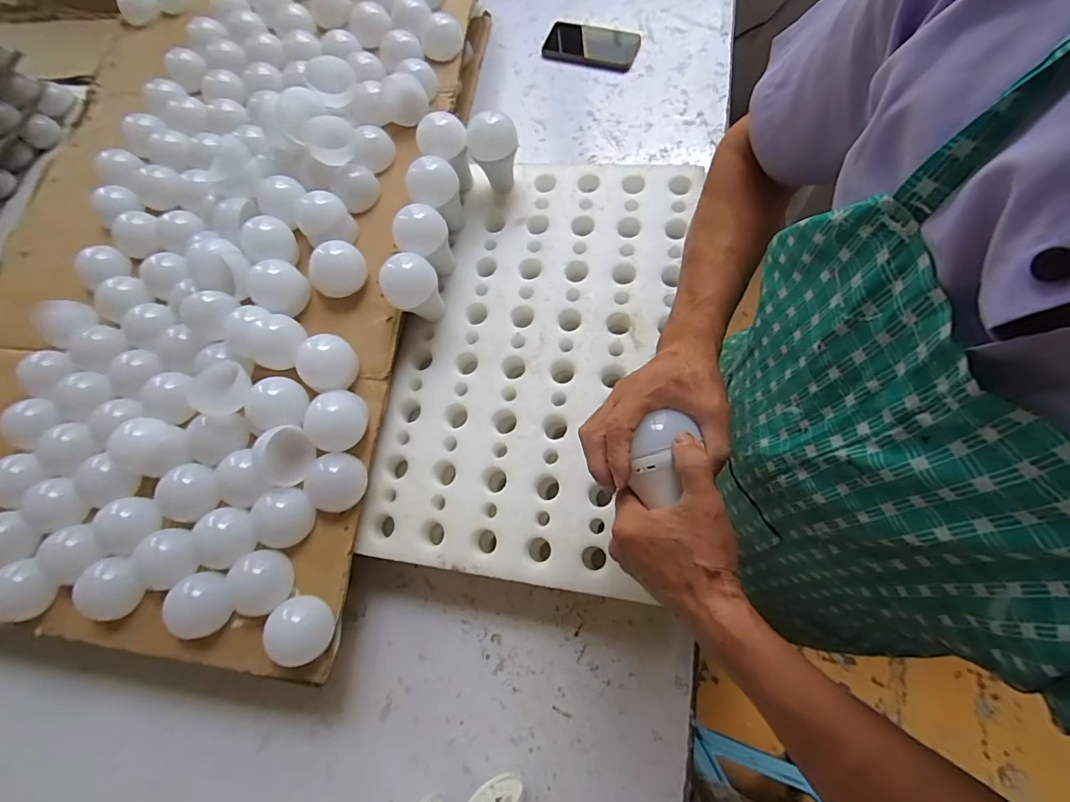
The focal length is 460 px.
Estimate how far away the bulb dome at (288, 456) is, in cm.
51.4
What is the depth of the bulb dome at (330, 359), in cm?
55.8
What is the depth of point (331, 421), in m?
0.51
